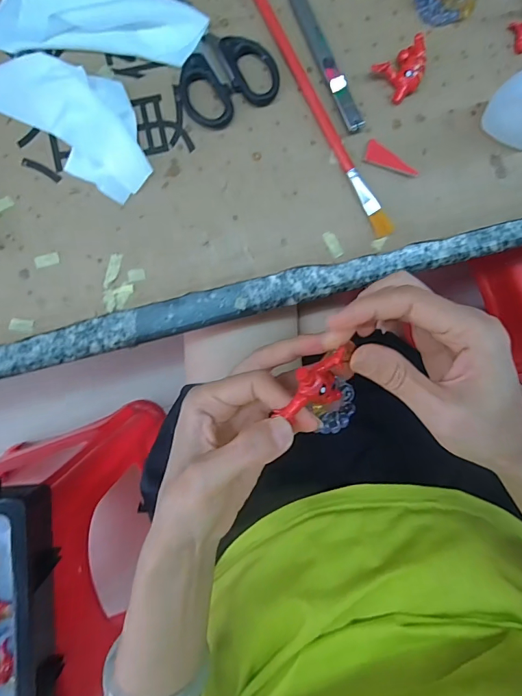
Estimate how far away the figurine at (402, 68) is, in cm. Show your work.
Edge pixels: (372, 75), (424, 37)
Real size ~ 4.5 cm
Size in the image = sqrt((424 - 372)**2 + (75 - 37)**2) = 64 px
Focal length ~ 410 px
Distance = focal length * real size / size in the image = 410 * 4.5 / 64 = 28.8 cm
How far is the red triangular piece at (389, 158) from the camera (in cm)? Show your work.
Edge pixels: (366, 144), (416, 176)
Real size ~ 4.1 cm
Size in the image = sqrt((416 - 366)**2 + (176 - 144)**2) = 59 px
Distance = focal length * real size / size in the image = 410 * 4.1 / 59 = 28.5 cm
